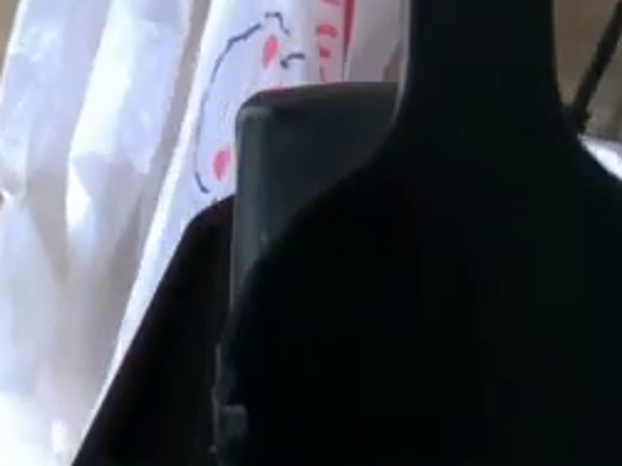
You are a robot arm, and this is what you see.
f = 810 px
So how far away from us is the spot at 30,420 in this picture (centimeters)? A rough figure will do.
37 centimeters
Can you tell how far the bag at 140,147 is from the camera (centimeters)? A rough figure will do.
39 centimeters
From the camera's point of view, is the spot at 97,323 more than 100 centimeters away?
no
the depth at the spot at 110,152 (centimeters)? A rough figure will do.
38 centimeters
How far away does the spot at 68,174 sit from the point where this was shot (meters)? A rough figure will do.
0.39 meters
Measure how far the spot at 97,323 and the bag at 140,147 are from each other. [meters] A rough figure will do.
0.10 meters
